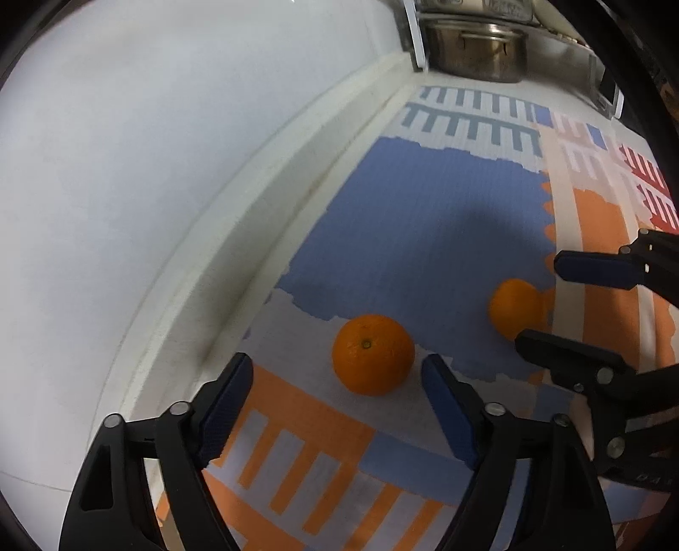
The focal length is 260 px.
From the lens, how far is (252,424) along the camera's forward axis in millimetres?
137

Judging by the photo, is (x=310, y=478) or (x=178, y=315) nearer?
(x=310, y=478)

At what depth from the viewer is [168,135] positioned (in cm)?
11.1

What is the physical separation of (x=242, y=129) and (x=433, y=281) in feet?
0.555

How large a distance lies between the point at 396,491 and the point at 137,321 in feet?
0.591

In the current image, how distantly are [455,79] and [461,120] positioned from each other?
186 mm

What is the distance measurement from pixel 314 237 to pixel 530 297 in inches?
5.86

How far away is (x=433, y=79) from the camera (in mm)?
307

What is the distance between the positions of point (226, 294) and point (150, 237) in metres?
0.068

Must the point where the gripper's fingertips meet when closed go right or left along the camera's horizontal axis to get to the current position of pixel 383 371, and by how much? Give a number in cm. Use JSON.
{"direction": "right", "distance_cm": 2.1}

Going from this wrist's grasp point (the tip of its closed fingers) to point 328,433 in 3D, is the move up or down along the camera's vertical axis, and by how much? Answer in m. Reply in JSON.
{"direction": "down", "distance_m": 0.044}

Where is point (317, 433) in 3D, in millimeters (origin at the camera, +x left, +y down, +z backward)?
(11, 80, -127)

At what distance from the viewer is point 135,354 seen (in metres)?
0.129

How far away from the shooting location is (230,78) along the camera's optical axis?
0.126 meters

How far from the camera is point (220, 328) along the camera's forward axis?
0.175 metres

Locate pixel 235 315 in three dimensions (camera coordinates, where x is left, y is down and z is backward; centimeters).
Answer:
(7.3, 2.0, -17.9)

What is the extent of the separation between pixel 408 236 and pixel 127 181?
0.595 feet

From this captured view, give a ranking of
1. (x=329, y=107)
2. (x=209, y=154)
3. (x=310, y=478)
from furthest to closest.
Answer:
(x=329, y=107)
(x=209, y=154)
(x=310, y=478)

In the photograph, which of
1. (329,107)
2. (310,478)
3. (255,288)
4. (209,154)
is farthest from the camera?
(329,107)

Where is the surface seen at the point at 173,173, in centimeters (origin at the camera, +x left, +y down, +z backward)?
(9.9, -7.0, -12.5)

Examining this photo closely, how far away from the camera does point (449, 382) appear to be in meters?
0.086

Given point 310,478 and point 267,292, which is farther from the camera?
point 267,292

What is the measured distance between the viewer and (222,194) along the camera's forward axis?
16.3 cm

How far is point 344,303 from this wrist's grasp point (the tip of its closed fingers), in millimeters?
39

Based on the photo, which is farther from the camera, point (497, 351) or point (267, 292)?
point (267, 292)

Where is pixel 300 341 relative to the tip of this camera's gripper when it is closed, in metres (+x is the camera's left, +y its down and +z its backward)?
(0.021, -0.002, -0.025)

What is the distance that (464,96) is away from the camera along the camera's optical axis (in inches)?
9.93
